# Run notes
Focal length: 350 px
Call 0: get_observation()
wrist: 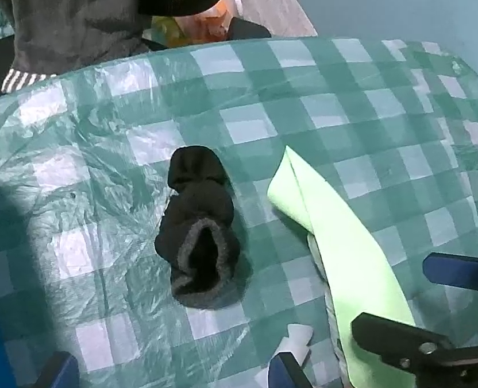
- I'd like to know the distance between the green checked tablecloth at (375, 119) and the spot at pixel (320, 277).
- 0.153 metres.
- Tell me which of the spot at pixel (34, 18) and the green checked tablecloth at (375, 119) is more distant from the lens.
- The spot at pixel (34, 18).
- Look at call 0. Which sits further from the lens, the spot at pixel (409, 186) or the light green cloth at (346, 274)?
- The spot at pixel (409, 186).
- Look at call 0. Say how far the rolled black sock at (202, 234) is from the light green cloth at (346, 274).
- 0.084 metres.
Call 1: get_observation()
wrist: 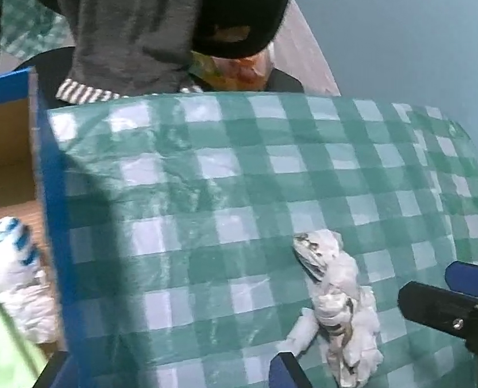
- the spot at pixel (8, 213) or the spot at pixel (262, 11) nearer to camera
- The spot at pixel (8, 213).
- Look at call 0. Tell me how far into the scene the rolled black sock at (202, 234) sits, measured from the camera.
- 0.179 metres.
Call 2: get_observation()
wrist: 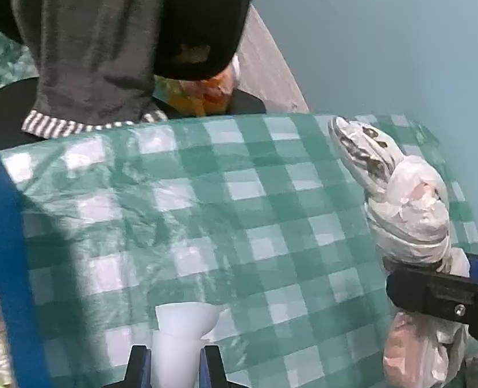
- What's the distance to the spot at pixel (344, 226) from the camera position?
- 0.359 metres.
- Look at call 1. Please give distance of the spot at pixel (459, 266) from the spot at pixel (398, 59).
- 0.568 metres.
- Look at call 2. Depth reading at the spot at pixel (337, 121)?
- 0.168 metres.
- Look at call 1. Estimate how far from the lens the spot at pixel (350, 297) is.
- 0.261 metres.
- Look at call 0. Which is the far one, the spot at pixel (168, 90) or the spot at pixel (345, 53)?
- The spot at pixel (345, 53).
